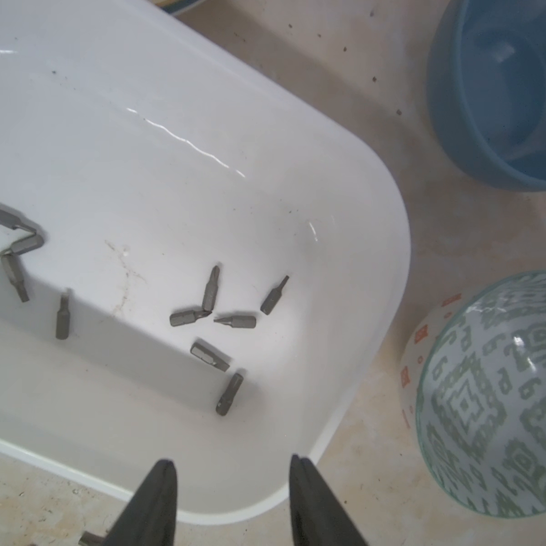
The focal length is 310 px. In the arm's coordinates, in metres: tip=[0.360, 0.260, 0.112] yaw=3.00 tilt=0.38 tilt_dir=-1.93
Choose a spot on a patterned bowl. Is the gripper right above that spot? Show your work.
Patterned bowl: pixel (414, 356)
Spot straight below the gripper: (231, 358)
Gap right in the picture ≈ 0.090 m
Gap up in the picture ≈ 0.012 m
Picture right, in the arm's axes = (cos(yaw), sin(yaw)) = (cos(3.00), sin(3.00)) = (-0.990, 0.141)
Picture up, in the arm's axes = (-sin(yaw), cos(yaw)) = (-0.141, -0.990)
Move = gap right × picture right + gap up × picture up = 0.090 × (-0.990, 0.141) + 0.012 × (-0.141, -0.990) = (-0.091, 0.001) m
New position = tip + move = (0.360, 0.260) + (-0.091, 0.001) = (0.269, 0.261) m
Distance to move = √((-0.091)² + 0.001²) = 0.091 m
Lined up (within 0.02 m)? 0.091 ≥ 0.02, so no
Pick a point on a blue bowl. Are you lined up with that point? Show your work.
Blue bowl: pixel (465, 142)
Spot straight below the gripper: (231, 358)
Gap right in the picture ≈ 0.110 m
Gap up in the picture ≈ 0.111 m
Picture right, in the arm's axes = (cos(yaw), sin(yaw)) = (cos(3.00), sin(3.00)) = (-0.990, 0.141)
Picture up, in the arm's axes = (-sin(yaw), cos(yaw)) = (-0.141, -0.990)
Move = gap right × picture right + gap up × picture up = 0.110 × (-0.990, 0.141) + 0.111 × (-0.141, -0.990) = (-0.125, -0.094) m
New position = tip + move = (0.360, 0.260) + (-0.125, -0.094) = (0.235, 0.166) m
Distance to move = √((-0.125)² + (-0.094)²) = 0.156 m
Lined up (within 0.02 m)? 0.156 ≥ 0.02, so no
